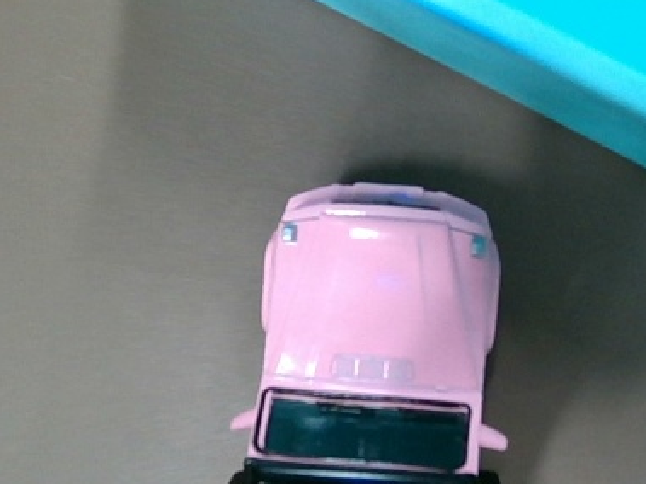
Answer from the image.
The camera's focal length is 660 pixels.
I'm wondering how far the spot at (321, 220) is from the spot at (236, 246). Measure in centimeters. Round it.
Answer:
About 6 centimeters
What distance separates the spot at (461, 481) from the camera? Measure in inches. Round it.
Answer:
About 5 inches
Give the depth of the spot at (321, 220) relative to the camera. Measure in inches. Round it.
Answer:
About 5 inches
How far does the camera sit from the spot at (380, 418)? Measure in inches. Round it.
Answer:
About 5 inches
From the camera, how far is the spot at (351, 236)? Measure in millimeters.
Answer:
About 133 millimeters
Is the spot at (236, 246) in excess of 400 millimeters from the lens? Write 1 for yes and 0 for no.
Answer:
0
